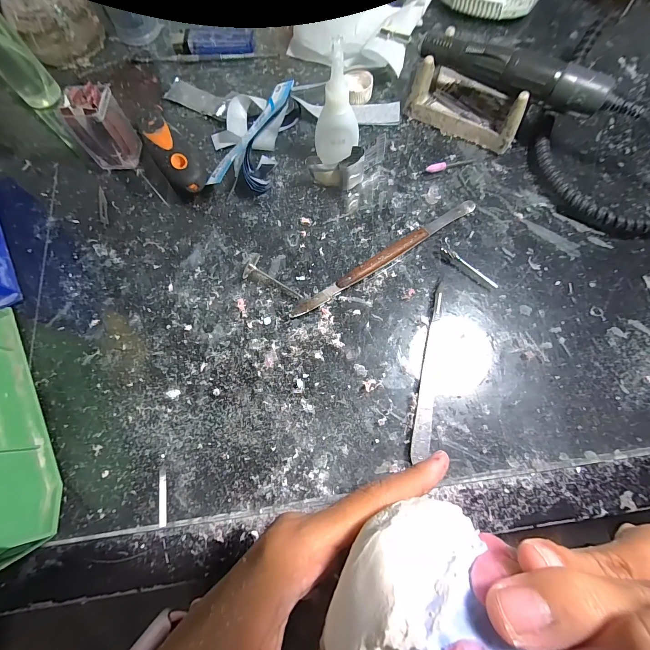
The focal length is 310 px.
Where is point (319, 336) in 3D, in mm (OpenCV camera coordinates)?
(-4, 8, 227)

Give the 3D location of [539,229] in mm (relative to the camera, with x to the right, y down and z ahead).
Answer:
(174, -77, 250)

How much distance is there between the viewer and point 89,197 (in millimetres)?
269

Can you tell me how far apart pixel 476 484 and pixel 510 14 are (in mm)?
438

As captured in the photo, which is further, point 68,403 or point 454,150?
point 454,150

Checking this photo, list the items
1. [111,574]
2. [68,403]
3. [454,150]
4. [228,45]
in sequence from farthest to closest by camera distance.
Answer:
[228,45], [454,150], [68,403], [111,574]

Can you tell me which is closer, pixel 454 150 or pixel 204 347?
pixel 204 347

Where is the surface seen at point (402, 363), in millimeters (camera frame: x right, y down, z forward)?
(55, 27, 220)

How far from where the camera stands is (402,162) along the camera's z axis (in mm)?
273

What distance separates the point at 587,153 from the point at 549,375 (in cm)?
20.8

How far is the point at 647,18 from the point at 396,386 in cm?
46.8

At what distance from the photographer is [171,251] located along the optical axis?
0.826ft

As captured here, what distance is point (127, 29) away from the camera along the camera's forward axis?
314mm

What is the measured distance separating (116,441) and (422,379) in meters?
0.214

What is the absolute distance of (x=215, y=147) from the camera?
0.923ft

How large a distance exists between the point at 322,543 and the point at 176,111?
0.371 m

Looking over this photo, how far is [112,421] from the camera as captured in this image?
21.4 cm

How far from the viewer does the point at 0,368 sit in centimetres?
20.9

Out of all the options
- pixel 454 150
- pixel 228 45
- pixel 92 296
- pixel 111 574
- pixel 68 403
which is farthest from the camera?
pixel 228 45

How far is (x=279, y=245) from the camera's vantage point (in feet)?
0.824

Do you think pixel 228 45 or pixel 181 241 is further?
pixel 228 45

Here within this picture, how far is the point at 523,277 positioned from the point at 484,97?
0.177 m

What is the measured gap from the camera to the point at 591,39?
0.276 metres
